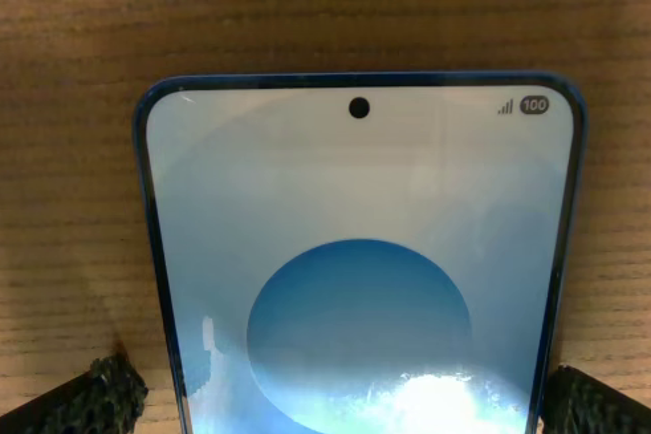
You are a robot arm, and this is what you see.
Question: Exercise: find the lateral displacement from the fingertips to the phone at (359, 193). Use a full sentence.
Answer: Taken left-right from the claw, the phone at (359, 193) is located 5mm to the right.

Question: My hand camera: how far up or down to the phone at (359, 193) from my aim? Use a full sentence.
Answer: From the hand camera's perspective, the phone at (359, 193) is offset from the gripper centerline by 46mm up.

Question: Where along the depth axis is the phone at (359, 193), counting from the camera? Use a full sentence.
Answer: Along the camera's viewing axis, the phone at (359, 193) is 75mm out.

